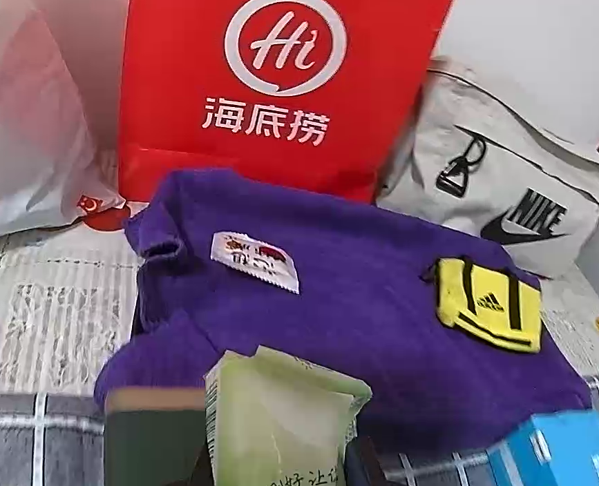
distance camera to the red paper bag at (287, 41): 28.4 cm.
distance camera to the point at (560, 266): 48.6 cm.
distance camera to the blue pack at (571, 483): 18.5 cm.
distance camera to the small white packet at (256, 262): 29.6 cm.
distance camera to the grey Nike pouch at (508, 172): 38.9 cm.
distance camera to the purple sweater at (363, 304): 32.2 cm.
